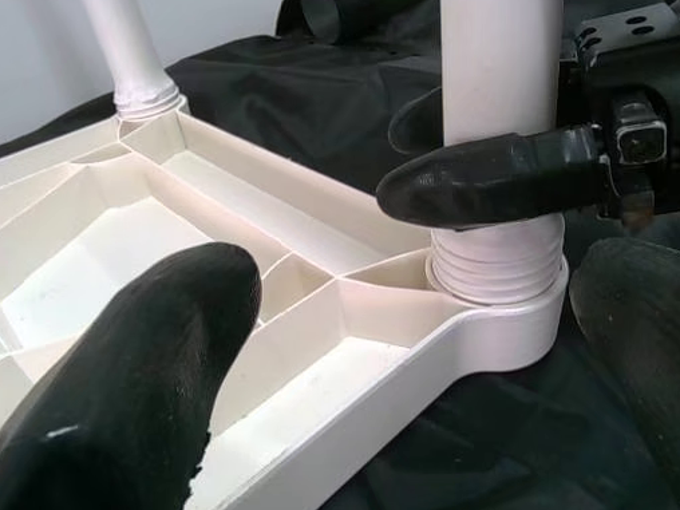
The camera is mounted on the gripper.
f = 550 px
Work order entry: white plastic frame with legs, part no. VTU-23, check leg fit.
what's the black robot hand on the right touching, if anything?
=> It appears to be gripping a white tubular leg near its threaded-looking base.
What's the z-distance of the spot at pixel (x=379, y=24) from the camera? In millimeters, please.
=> approx. 625mm
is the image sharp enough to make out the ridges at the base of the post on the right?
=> Yes, the ridges are clear enough to see.
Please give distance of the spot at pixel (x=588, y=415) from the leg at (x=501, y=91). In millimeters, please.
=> approx. 112mm
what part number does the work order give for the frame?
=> Part no. VTU-23
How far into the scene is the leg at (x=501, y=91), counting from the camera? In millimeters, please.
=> approx. 156mm
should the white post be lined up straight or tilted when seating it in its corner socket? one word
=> Straight
